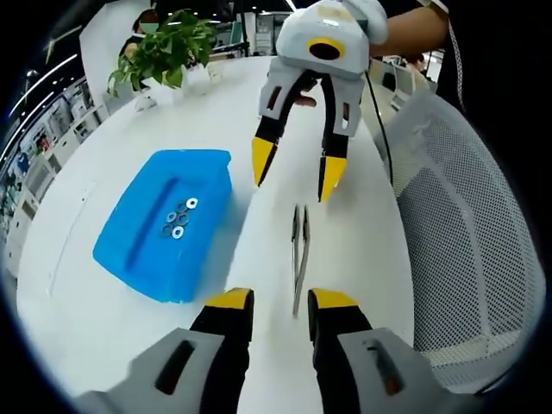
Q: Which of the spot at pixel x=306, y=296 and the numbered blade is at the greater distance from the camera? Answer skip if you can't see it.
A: skip
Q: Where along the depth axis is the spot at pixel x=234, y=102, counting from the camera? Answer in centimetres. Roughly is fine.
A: 42 cm.
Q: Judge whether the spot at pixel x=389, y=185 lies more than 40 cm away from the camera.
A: Nope.
